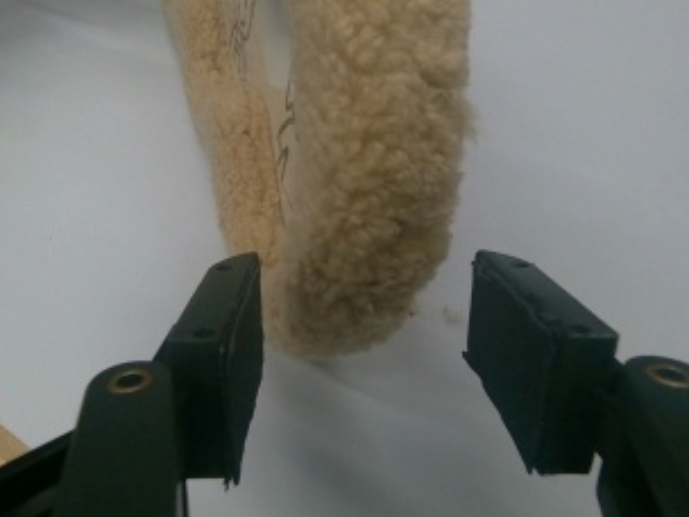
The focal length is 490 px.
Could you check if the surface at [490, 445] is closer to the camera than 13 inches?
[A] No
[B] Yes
[B]
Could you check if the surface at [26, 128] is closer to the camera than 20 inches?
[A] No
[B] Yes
[B]
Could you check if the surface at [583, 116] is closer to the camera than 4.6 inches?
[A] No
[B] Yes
[A]
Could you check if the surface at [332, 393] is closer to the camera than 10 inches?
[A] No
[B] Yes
[B]
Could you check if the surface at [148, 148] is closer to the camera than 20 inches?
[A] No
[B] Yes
[B]
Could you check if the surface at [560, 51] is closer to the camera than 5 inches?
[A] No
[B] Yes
[A]
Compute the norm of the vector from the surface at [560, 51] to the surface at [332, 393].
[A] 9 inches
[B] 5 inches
[A]
